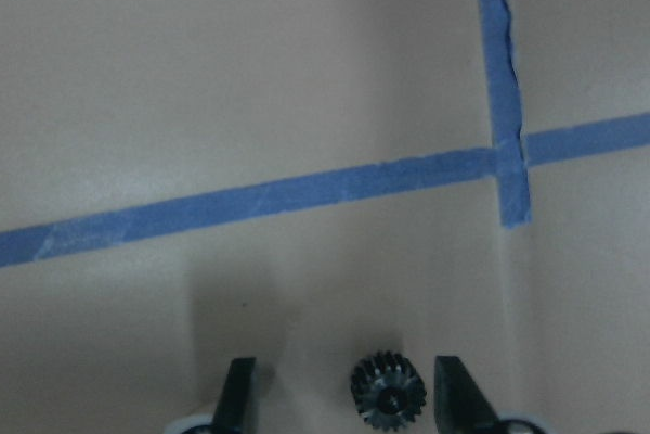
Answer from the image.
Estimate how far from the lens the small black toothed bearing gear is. 15.2cm
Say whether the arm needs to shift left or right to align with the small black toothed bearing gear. right
